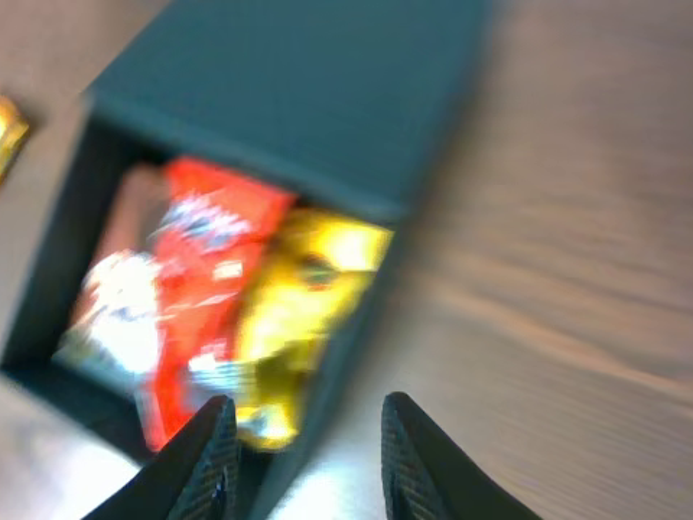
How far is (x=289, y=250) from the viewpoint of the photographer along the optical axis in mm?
270

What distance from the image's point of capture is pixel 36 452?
0.36 metres

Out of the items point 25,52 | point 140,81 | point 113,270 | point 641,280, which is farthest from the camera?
point 25,52

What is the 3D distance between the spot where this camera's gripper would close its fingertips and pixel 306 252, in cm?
17.9

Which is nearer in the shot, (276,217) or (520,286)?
(276,217)

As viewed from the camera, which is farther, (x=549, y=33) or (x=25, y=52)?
(x=25, y=52)

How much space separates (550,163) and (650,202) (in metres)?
0.06

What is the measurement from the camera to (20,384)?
26.8 cm

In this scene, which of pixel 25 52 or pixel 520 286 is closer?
pixel 520 286

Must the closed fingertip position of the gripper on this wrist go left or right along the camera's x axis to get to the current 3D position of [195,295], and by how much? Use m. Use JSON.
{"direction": "left", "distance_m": 0.081}

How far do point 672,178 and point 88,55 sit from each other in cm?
41.6

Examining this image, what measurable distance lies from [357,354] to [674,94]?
24.0 cm

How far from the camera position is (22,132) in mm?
363

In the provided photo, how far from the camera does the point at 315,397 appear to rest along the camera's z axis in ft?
0.83

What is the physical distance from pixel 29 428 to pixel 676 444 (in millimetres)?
449

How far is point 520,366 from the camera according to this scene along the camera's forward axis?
29.2cm

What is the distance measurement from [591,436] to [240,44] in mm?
309

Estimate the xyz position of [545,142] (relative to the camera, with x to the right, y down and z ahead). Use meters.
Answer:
(0.119, -0.071, 0.294)

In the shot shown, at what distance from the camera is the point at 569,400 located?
0.938 feet

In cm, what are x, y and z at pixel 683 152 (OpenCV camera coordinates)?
(18.9, -6.1, 28.0)

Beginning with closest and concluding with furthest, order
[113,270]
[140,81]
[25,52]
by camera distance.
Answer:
1. [140,81]
2. [113,270]
3. [25,52]

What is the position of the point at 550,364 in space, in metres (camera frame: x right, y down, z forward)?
(0.120, 0.062, 0.289)

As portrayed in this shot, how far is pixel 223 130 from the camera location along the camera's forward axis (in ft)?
0.80

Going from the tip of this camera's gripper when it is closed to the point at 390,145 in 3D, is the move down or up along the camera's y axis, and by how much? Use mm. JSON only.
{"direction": "up", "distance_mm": 92}

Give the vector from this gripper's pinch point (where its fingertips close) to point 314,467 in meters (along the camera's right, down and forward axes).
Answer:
(-0.013, 0.104, 0.218)

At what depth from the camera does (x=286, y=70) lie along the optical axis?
26.5cm

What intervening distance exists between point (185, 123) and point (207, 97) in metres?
0.02
